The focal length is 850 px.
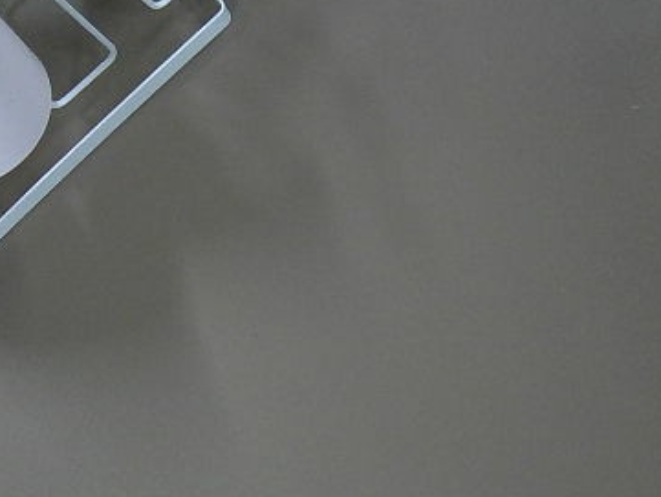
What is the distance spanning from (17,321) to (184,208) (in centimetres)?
10.5

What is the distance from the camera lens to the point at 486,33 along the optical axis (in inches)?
16.80

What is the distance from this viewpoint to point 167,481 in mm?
415

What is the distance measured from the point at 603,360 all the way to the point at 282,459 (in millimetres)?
159

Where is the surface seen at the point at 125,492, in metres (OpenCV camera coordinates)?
(-0.101, 0.121, 0.417)

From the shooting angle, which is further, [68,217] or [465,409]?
[68,217]

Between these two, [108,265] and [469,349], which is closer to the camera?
[469,349]

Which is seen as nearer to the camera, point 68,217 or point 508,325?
point 508,325

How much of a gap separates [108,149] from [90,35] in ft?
0.205

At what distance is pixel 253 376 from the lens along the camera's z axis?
0.417 m

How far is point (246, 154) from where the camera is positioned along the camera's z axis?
43.4 centimetres

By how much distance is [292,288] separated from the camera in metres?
0.421

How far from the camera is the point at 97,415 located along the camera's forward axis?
425 mm

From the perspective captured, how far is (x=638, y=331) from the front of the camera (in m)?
0.397

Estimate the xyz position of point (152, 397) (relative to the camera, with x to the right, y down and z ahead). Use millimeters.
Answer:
(-89, 74, 422)

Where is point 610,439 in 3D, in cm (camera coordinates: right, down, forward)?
(12.9, 8.8, 39.2)

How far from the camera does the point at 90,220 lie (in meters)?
0.440

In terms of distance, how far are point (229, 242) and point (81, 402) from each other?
110 millimetres

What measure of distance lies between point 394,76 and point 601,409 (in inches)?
7.45

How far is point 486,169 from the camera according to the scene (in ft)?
1.368

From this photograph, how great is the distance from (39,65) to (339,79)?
0.146 metres
